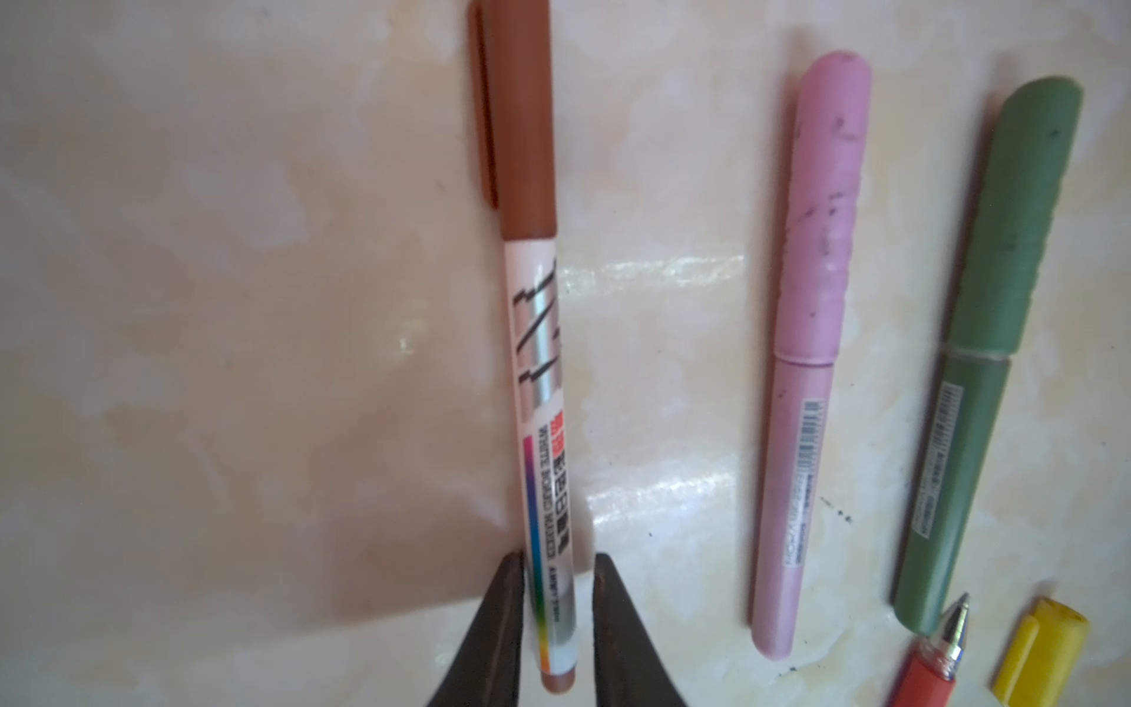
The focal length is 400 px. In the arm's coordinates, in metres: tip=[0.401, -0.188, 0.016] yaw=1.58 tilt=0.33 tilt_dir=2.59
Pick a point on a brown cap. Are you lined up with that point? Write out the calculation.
Brown cap: at (520, 122)
Where the gripper would land: (553, 573)
Gap right in the picture ≈ -0.006 m
Gap up in the picture ≈ 0.091 m
Picture right, in the arm's axes = (cos(yaw), sin(yaw)) = (cos(1.58), sin(1.58)) = (-0.009, 1.000)
Picture up, in the arm's axes = (-sin(yaw), cos(yaw)) = (-1.000, -0.009)
Move = gap right * picture right + gap up * picture up = -0.006 * (-0.009, 1.000) + 0.091 * (-1.000, -0.009) = (-0.091, -0.007) m
New position = tip + move = (0.401, -0.188) + (-0.091, -0.007) = (0.310, -0.195) m
Length of the move = sqrt((-0.091)^2 + (-0.007)^2) = 0.091 m
Lined up (within 0.02 m)? 0.091 >= 0.02, so no
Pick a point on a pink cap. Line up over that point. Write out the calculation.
Pink cap: at (823, 214)
Where the gripper would land: (553, 573)
Gap right in the picture ≈ 0.056 m
Gap up in the picture ≈ 0.077 m
Picture right, in the arm's axes = (cos(yaw), sin(yaw)) = (cos(1.58), sin(1.58)) = (-0.009, 1.000)
Picture up, in the arm's axes = (-sin(yaw), cos(yaw)) = (-1.000, -0.009)
Move = gap right * picture right + gap up * picture up = 0.056 * (-0.009, 1.000) + 0.077 * (-1.000, -0.009) = (-0.078, 0.055) m
New position = tip + move = (0.401, -0.188) + (-0.078, 0.055) = (0.323, -0.133) m
Length of the move = sqrt((-0.078)^2 + 0.055^2) = 0.095 m
Lined up to begin with (within 0.02 m)? 0.095 >= 0.02, so no
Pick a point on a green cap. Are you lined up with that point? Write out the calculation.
Green cap: at (1019, 225)
Where the gripper would land: (553, 573)
Gap right in the picture ≈ 0.110 m
Gap up in the picture ≈ 0.076 m
Picture right, in the arm's axes = (cos(yaw), sin(yaw)) = (cos(1.58), sin(1.58)) = (-0.009, 1.000)
Picture up, in the arm's axes = (-sin(yaw), cos(yaw)) = (-1.000, -0.009)
Move = gap right * picture right + gap up * picture up = 0.110 * (-0.009, 1.000) + 0.076 * (-1.000, -0.009) = (-0.077, 0.109) m
New position = tip + move = (0.401, -0.188) + (-0.077, 0.109) = (0.324, -0.079) m
Length of the move = sqrt((-0.077)^2 + 0.109^2) = 0.133 m
Lined up (within 0.02 m)? 0.133 >= 0.02, so no
